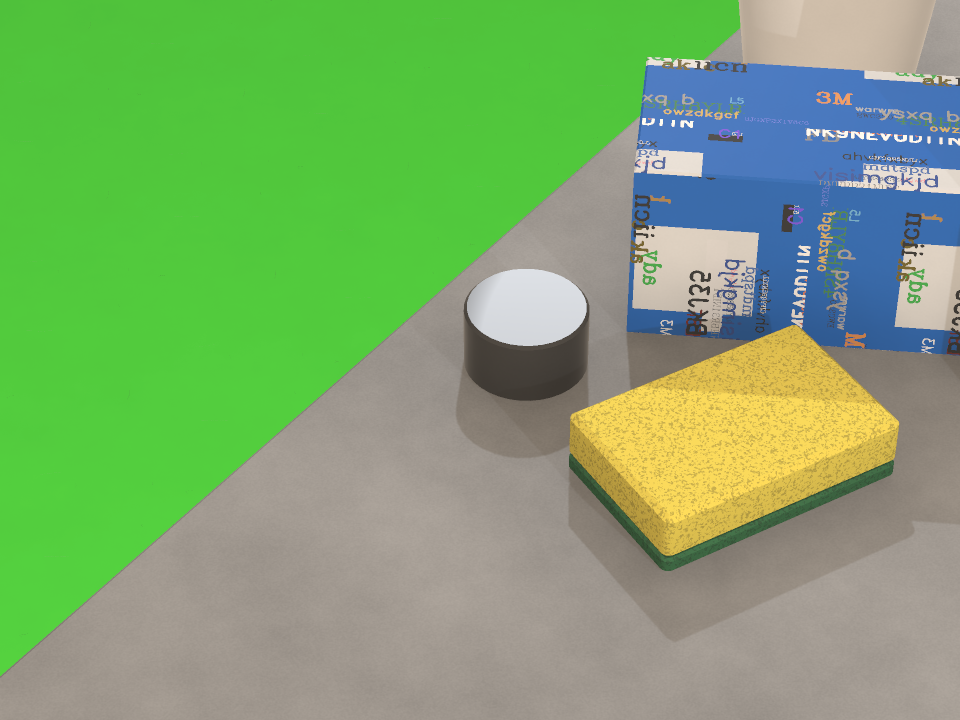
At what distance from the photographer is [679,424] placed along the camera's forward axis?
3.000 feet

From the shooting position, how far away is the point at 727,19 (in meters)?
2.777

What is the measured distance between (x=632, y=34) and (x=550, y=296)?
1824 millimetres

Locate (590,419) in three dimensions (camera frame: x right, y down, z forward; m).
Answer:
(0.036, 0.019, 0.916)

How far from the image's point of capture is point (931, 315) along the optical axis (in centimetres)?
96.6

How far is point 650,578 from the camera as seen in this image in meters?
0.895

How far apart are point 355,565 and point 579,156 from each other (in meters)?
1.731

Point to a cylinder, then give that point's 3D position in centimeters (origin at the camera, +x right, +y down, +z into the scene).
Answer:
(526, 334), at (1.6, -0.9, 94.7)

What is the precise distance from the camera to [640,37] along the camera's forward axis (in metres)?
2.753

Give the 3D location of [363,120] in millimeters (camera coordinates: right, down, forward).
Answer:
(-110, -226, 2649)

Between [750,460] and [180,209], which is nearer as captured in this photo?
[750,460]

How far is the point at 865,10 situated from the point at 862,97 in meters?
0.056

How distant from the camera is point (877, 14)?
1.016 metres

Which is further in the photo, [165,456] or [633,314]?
[165,456]

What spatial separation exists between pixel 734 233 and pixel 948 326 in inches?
3.28

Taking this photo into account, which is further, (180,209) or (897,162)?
(180,209)

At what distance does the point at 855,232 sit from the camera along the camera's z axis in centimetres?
94.6

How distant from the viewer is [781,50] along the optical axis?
3.404 feet
